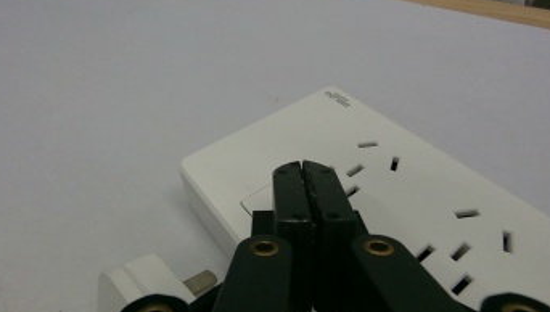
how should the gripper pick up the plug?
by its plastic body, not the pins

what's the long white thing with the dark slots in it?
a power strip

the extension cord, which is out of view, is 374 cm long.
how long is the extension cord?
the extension cord is 374 cm long.

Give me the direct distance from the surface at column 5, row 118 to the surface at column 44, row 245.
~11.0 centimeters

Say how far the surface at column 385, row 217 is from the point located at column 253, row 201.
~4.5 centimeters

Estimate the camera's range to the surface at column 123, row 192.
~16.0 centimeters

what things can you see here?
there's a white power strip, a white plug and a black gripper over a pale tabletop.

